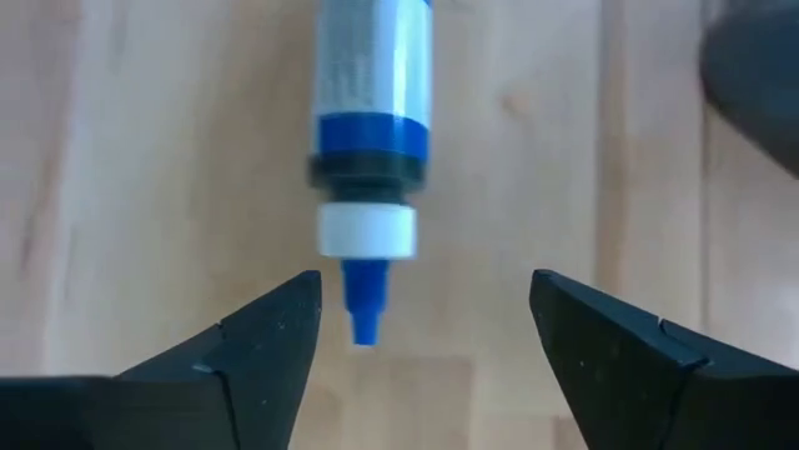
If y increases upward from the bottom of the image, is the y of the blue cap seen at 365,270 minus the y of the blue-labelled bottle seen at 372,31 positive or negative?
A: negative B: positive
A
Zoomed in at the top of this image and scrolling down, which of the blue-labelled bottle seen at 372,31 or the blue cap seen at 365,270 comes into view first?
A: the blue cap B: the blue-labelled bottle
B
